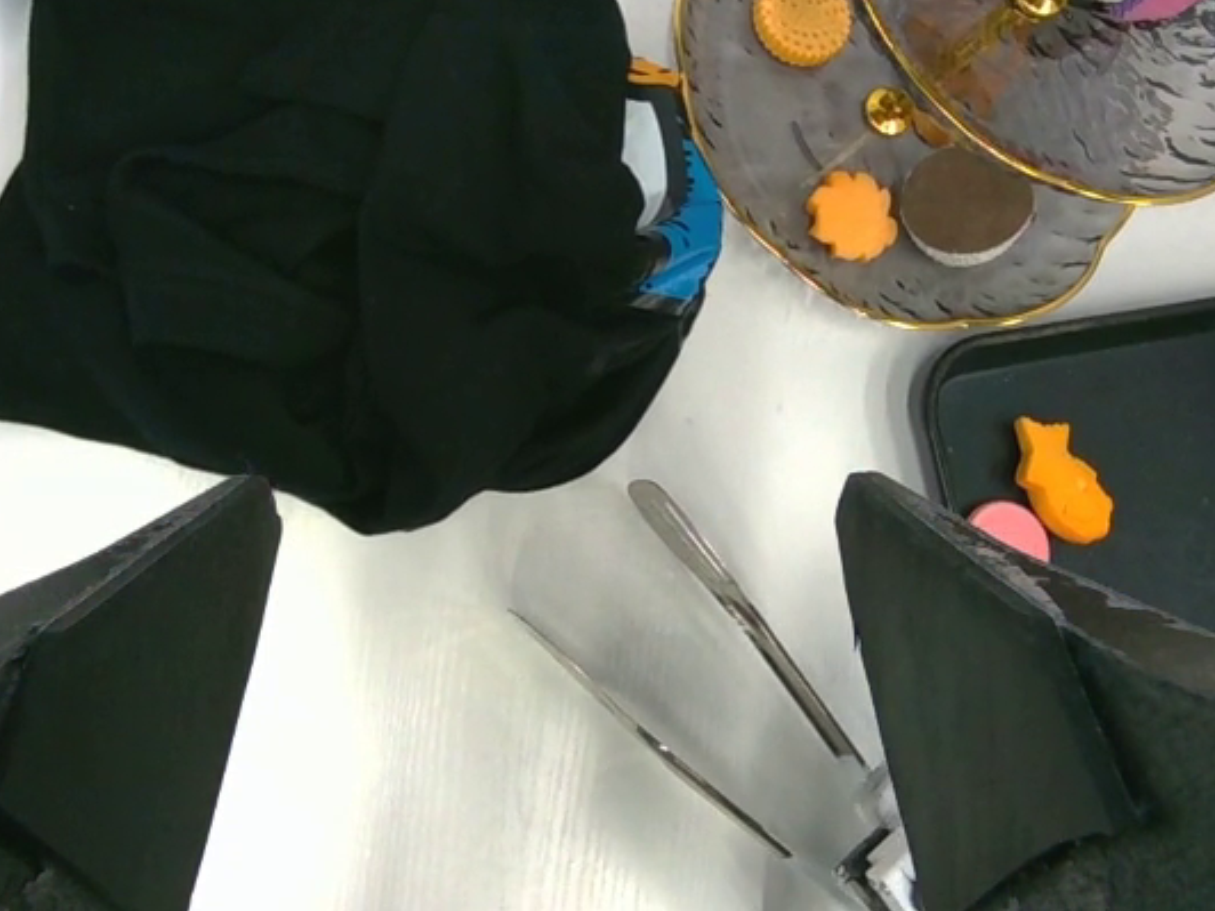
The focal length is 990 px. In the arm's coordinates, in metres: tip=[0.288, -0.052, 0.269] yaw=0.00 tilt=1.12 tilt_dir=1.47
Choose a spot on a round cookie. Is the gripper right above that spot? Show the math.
Round cookie: at (805, 19)
Where the gripper would land: (435, 559)
Offset right in the picture ≈ 0.166 m
Offset up in the picture ≈ 0.249 m
Picture right, in the arm's axes = (cos(yaw), sin(yaw)) = (cos(0.00), sin(0.00)) = (1.000, 0.000)
Picture up, in the arm's axes = (-sin(yaw), cos(yaw)) = (0.000, 1.000)
Move = offset right * picture right + offset up * picture up = 0.166 * (1.000, 0.000) + 0.249 * (0.000, 1.000) = (0.166, 0.249) m
Target = tip + move = (0.288, -0.052) + (0.166, 0.249) = (0.454, 0.197) m
Length of the move = sqrt(0.166^2 + 0.249^2) = 0.299 m
Lined up (within 0.02 m)? 0.299 >= 0.02, so no
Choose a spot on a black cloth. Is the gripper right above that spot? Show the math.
Black cloth: at (314, 259)
Where the gripper would land: (435, 559)
Offset right in the picture ≈ -0.050 m
Offset up in the picture ≈ 0.106 m
Picture right, in the arm's axes = (cos(yaw), sin(yaw)) = (cos(0.00), sin(0.00)) = (1.000, 0.000)
Picture up, in the arm's axes = (-sin(yaw), cos(yaw)) = (0.000, 1.000)
Move = offset right * picture right + offset up * picture up = -0.050 * (1.000, 0.000) + 0.106 * (0.000, 1.000) = (-0.050, 0.106) m
Target = tip + move = (0.288, -0.052) + (-0.050, 0.106) = (0.238, 0.054) m
Length of the move = sqrt((-0.050)^2 + 0.106^2) = 0.117 m
Lined up (within 0.02 m)? 0.117 >= 0.02, so no
